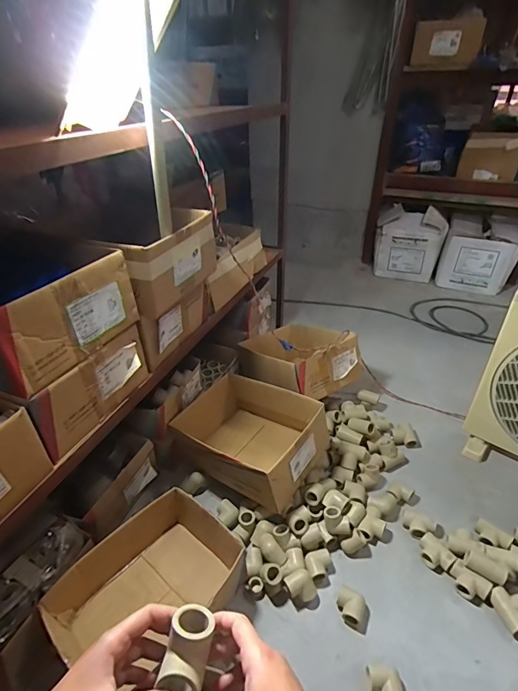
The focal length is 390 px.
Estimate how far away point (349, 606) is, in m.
0.703
